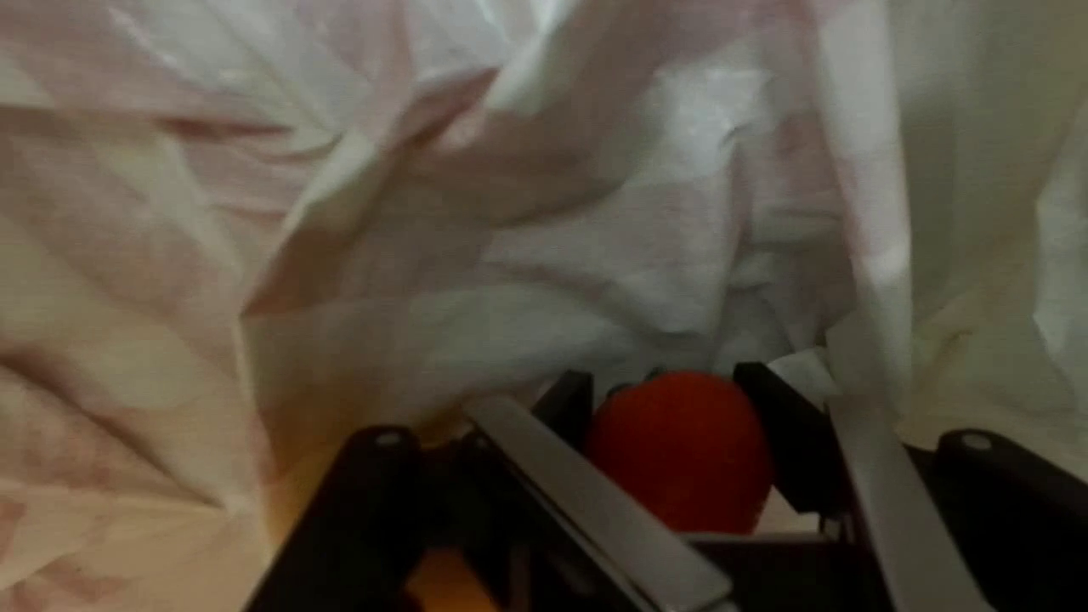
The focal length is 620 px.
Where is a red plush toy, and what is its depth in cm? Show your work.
Pixel: (677, 444)
Edge pixels: (624, 390), (763, 506)
Size in the image = sqrt((763 - 624)**2 + (506 - 390)**2) = 181 px
Real size ~ 3.8 cm
Distance from the camera = focal length * real size / size in the image = 620 * 3.8 / 181 = 13.0 cm
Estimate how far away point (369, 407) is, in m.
0.158
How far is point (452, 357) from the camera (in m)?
0.156
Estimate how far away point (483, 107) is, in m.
0.122
